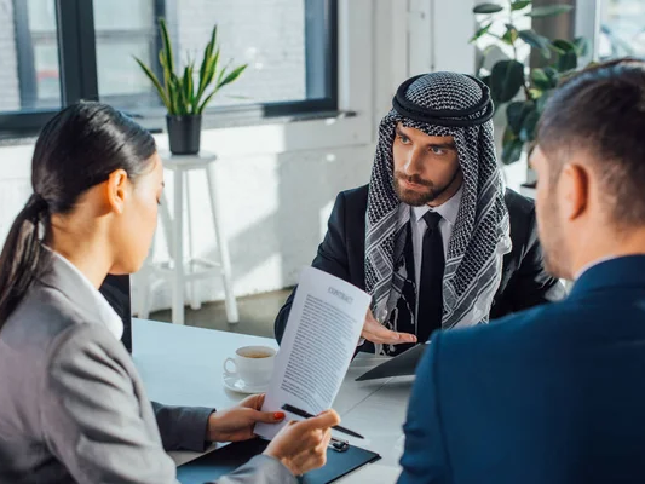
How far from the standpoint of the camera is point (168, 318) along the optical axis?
15.3 feet

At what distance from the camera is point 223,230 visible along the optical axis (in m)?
4.45

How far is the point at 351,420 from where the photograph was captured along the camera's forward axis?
176cm

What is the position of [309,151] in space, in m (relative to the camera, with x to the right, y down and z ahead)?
(-0.07, -0.48, 5.05)

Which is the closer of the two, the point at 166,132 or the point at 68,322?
the point at 68,322

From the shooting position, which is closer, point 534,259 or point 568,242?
point 568,242

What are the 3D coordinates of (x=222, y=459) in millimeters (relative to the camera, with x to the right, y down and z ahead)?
(-169, 365, 1596)

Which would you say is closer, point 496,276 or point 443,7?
point 496,276

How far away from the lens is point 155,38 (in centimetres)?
469

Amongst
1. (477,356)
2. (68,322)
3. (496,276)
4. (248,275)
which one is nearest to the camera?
(477,356)

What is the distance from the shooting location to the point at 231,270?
496 cm

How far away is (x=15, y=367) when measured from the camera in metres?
1.21

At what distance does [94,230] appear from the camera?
136 cm

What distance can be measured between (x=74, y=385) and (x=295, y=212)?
155 inches

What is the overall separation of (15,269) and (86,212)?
0.13 metres

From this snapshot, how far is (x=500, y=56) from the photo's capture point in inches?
194

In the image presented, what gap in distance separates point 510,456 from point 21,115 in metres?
3.75

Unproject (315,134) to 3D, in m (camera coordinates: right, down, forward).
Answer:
(-0.04, -0.57, 5.04)

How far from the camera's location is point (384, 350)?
230cm

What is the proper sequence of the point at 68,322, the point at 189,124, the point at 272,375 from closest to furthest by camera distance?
the point at 68,322, the point at 272,375, the point at 189,124

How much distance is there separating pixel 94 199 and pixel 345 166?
3.90m

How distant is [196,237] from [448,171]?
2660 millimetres

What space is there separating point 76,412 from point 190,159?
10.1 feet
